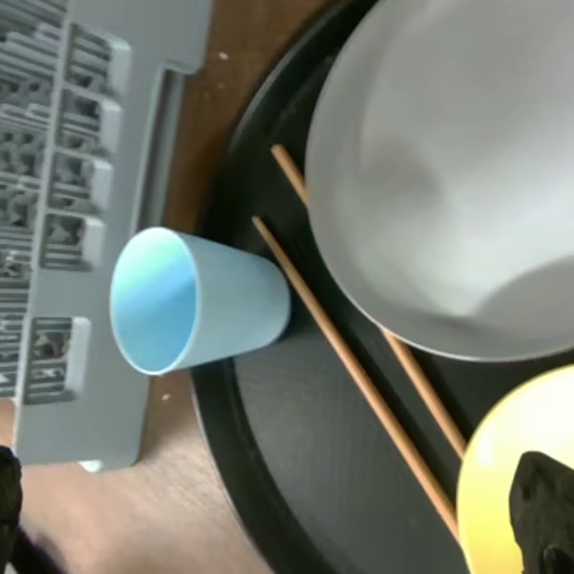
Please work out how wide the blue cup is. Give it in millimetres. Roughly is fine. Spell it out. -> Sixty-four millimetres
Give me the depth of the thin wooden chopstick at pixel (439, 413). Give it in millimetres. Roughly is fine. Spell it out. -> Two hundred forty-six millimetres
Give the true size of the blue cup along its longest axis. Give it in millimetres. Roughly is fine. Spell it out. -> One hundred three millimetres
